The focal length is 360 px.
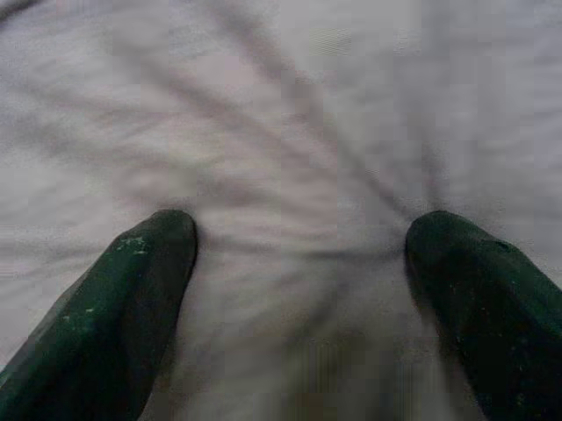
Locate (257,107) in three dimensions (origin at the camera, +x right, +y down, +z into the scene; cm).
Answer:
(-0.7, -2.9, 10.1)

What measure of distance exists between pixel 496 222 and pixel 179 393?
0.095 metres

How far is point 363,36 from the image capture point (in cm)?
10.3

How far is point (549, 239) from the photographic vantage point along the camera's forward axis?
94mm

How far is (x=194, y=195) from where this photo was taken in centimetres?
10.1

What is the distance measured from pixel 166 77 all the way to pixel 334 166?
0.180 feet

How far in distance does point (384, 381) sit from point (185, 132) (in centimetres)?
8.5

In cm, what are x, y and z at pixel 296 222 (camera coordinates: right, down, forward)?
(0.4, 0.4, 9.7)

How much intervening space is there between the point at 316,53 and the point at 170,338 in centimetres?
8.8

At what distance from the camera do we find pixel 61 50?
0.346ft

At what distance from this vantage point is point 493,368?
0.065 metres

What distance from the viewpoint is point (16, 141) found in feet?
0.338

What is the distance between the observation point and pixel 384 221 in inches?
3.90

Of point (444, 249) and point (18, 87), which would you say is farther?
point (18, 87)

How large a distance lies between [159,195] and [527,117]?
105 mm

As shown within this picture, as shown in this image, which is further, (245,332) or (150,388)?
(245,332)

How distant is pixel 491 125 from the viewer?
9.7cm

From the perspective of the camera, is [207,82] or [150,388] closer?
[150,388]

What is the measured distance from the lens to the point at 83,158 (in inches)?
3.97

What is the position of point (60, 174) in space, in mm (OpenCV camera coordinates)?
(-62, -10, 101)

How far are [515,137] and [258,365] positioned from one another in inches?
3.63
